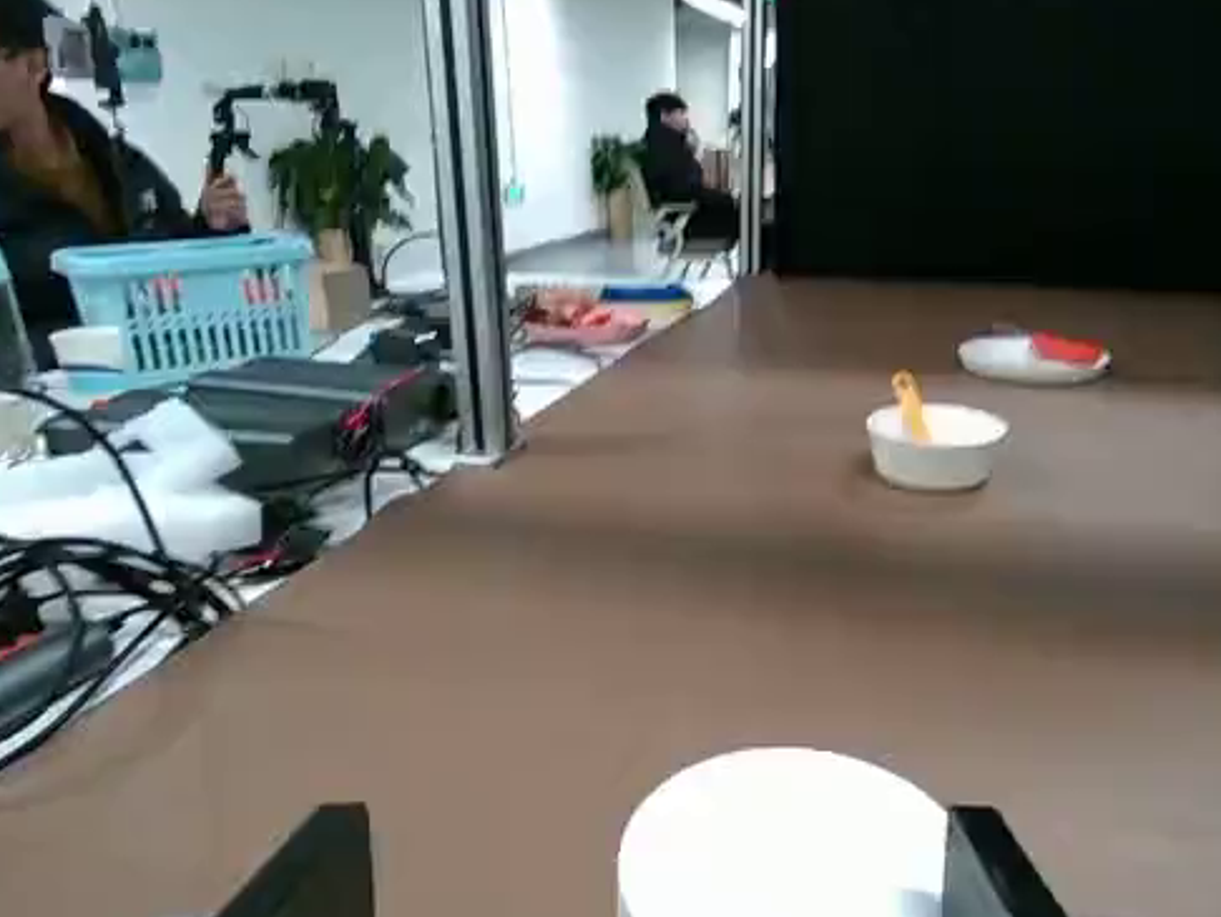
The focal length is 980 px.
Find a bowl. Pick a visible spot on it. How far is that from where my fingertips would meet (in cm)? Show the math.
Where the fingertips would meet: pixel (664, 820), depth ≈ 15.6 cm
Bowl: pixel (953, 458), depth ≈ 80.5 cm
Forward = object depth - fingertip depth = 80.5 - 15.6 = 64.9 cm
Right of the fingertips ≈ 20.4 cm
Down from the fingertips ≈ -8.8 cm
Total distance = √(forward² + right² + down²) = √(64.9² + 20.4² + (-8.8)²) = 68.6 cm
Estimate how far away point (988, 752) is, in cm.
48.1
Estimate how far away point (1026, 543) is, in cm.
72.0
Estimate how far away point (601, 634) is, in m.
0.596
